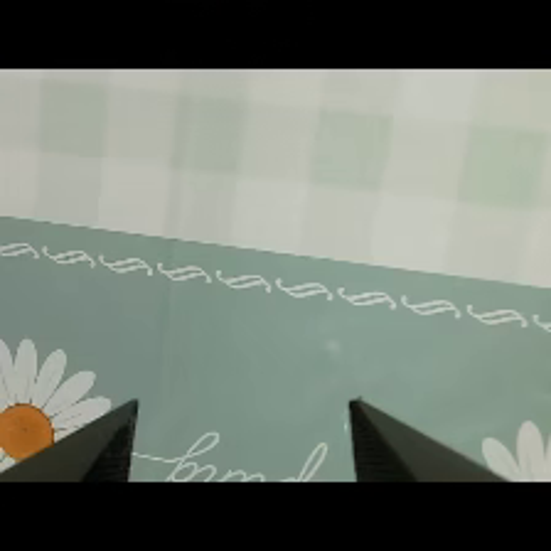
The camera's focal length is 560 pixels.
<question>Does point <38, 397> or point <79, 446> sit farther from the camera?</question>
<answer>point <38, 397></answer>
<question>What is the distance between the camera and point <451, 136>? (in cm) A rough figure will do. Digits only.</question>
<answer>30</answer>
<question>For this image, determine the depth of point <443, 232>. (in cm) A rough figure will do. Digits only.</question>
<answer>31</answer>
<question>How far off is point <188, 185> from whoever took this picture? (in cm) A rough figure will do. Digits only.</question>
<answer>32</answer>
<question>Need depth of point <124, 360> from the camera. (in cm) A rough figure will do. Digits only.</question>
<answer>34</answer>
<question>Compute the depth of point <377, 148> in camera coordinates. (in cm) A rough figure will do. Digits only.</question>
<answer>30</answer>
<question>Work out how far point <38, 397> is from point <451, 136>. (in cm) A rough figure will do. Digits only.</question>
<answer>28</answer>
